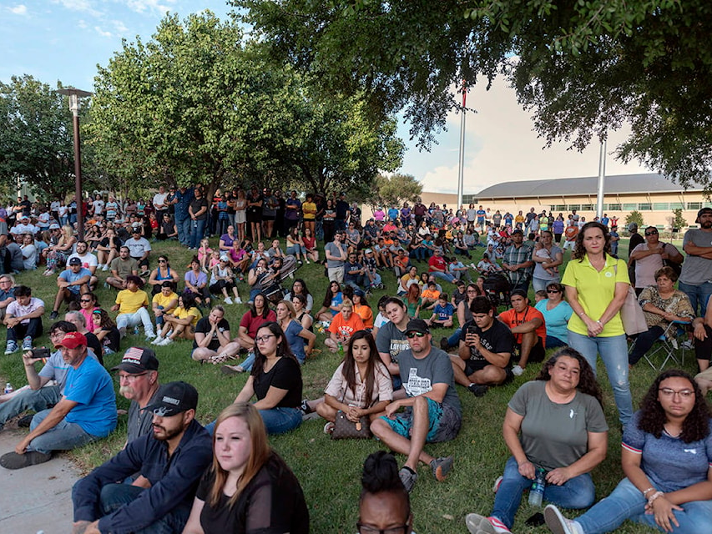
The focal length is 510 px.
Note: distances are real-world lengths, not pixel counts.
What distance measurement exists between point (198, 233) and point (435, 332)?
906 centimetres

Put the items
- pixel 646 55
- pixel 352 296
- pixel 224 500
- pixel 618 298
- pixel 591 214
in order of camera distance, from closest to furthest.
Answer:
pixel 224 500
pixel 618 298
pixel 646 55
pixel 352 296
pixel 591 214

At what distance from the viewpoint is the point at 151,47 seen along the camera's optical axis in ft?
65.6

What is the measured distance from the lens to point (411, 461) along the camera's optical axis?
165 inches

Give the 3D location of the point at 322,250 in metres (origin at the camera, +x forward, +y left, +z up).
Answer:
(17.27, 1.12, 0.55)

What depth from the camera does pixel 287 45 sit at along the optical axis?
8339mm

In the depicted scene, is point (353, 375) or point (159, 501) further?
point (353, 375)

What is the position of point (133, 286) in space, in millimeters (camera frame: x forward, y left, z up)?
(10384, 4461, -396)

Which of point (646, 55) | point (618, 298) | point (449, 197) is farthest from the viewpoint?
point (449, 197)

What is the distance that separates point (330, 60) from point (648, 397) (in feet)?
18.4

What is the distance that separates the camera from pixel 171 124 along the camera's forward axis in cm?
1768

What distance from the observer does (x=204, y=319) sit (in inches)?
352

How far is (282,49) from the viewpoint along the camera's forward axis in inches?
329

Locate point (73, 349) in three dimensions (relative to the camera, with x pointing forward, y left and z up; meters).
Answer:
(5.12, 2.79, -0.81)

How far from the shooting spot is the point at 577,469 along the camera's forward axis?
3614 millimetres

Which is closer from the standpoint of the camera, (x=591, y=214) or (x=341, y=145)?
(x=341, y=145)

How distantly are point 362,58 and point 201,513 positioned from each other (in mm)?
5933

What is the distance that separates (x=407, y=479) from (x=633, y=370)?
14.1 feet

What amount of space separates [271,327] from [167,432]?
1839 millimetres

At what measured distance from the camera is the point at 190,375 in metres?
7.58

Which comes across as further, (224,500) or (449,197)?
(449,197)

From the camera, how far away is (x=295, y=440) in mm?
5069

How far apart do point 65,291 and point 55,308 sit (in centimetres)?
46
